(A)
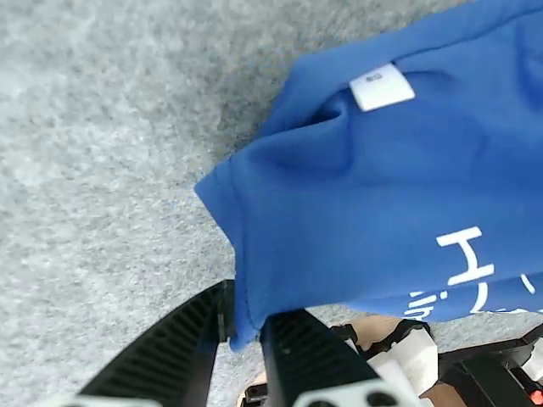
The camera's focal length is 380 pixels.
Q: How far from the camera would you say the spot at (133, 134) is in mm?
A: Maybe 122 millimetres.
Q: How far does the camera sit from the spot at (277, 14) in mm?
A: That's 108 millimetres.
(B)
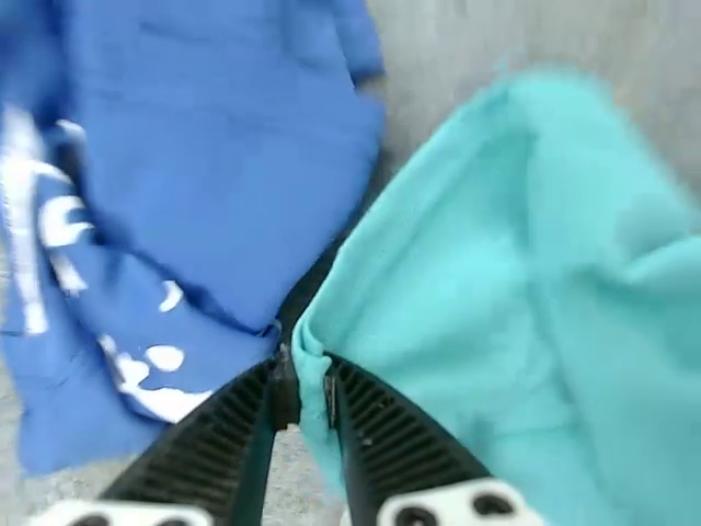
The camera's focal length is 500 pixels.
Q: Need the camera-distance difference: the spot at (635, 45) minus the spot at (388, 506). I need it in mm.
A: Depth difference is 107 millimetres.
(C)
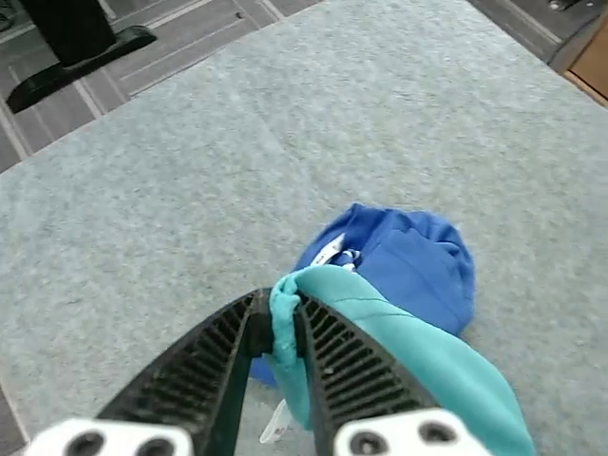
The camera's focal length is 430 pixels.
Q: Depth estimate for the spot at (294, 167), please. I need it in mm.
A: The spot at (294, 167) sits about 421 millimetres away.
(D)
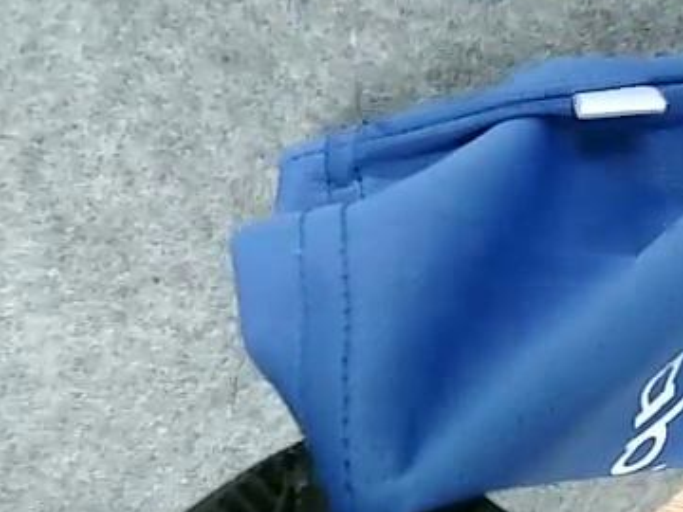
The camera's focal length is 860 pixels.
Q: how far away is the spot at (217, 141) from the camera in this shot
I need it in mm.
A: Close to 189 millimetres.
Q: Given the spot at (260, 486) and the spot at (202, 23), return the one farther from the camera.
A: The spot at (202, 23) is further.
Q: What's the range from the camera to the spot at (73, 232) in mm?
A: About 198 millimetres.
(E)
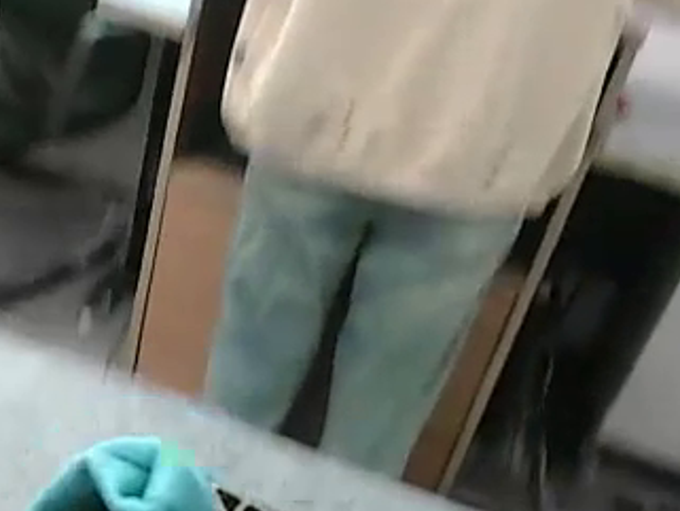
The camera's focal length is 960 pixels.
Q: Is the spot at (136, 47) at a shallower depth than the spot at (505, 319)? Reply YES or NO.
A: NO
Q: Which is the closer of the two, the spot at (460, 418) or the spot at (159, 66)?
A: The spot at (460, 418), by the look of it.
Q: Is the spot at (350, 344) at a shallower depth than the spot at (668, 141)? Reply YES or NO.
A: YES
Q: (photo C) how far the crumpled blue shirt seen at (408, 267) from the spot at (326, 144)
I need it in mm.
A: The distance is about 162 millimetres.
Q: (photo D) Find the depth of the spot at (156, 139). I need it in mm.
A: Somewhere near 188 millimetres.
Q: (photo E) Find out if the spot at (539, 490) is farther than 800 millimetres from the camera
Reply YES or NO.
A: YES
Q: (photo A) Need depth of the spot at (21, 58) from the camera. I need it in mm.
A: 101 millimetres.
